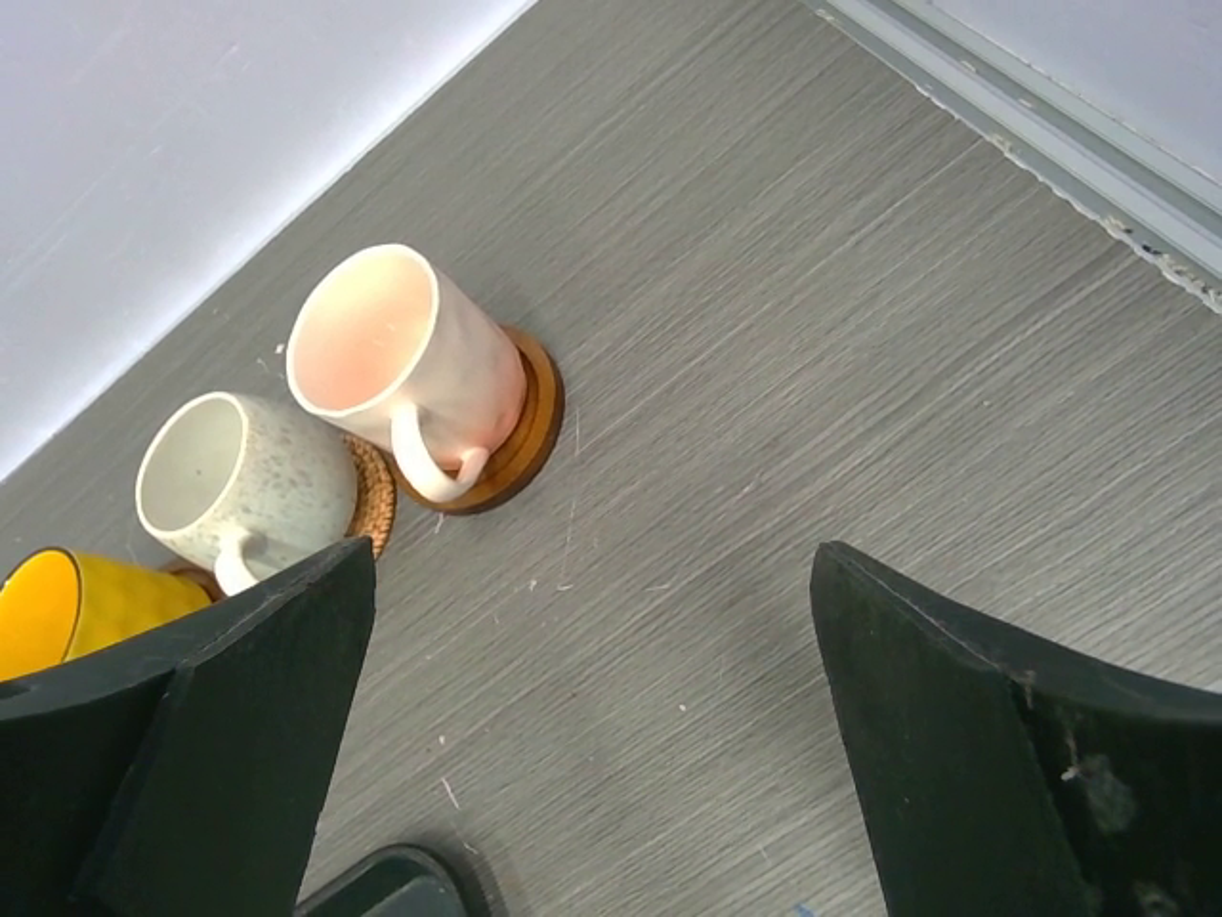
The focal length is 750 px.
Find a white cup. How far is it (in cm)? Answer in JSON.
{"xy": [388, 339], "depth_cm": 37.4}
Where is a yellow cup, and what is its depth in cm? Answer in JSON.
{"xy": [73, 587], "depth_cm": 40.9}
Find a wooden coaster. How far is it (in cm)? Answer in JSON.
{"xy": [520, 459], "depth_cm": 38.1}
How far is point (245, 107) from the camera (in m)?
0.51
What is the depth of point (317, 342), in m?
0.36
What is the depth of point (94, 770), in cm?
6.8
